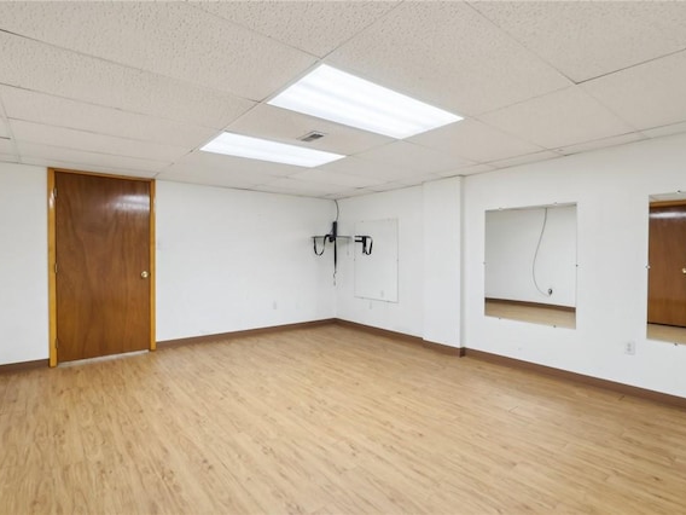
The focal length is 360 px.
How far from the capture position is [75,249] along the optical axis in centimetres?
436

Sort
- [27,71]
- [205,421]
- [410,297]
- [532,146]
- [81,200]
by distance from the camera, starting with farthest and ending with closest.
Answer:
[410,297] → [81,200] → [532,146] → [205,421] → [27,71]

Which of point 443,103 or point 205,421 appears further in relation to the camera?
point 205,421

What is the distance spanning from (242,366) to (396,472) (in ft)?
8.37

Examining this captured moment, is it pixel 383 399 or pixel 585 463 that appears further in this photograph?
pixel 383 399

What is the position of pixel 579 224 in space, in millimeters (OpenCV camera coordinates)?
(2449, -346, 3777)

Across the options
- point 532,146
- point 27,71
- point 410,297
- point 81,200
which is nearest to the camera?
point 27,71

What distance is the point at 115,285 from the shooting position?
4616 millimetres

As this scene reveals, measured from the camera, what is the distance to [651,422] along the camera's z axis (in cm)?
291

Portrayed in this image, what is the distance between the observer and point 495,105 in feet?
8.19

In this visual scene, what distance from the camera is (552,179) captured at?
3.96m

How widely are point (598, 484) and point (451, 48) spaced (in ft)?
8.48

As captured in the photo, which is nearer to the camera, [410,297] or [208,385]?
[208,385]

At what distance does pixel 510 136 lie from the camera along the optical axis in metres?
3.14

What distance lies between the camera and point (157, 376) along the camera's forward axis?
3.91 m

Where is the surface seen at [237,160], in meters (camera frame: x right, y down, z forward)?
(-1.17, -1.07, 3.92)

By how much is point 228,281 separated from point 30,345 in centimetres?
246

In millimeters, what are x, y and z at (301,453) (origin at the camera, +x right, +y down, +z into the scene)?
(-286, 1338, 2433)

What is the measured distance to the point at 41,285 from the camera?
4160mm

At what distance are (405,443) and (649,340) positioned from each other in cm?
253

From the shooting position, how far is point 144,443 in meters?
2.53

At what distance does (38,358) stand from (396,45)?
505 centimetres

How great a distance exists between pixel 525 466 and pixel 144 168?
4.70 meters
